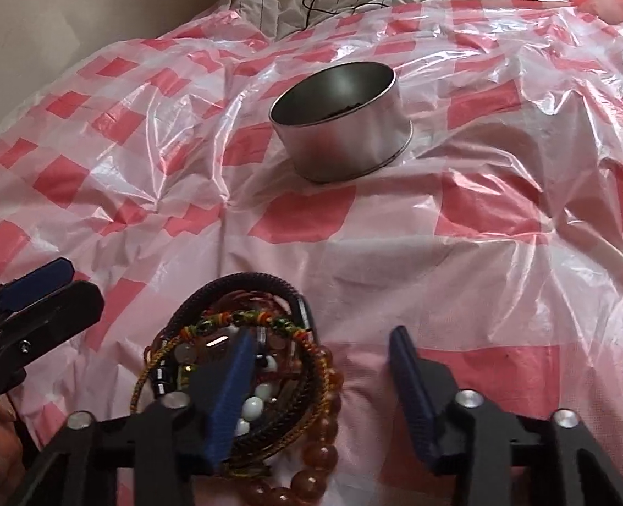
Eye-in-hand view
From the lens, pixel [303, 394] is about 109 mm away.
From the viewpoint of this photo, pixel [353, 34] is 475 mm away.
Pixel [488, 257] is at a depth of 131 mm.
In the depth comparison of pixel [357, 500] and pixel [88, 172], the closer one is pixel [357, 500].
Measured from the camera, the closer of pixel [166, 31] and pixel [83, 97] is pixel [83, 97].
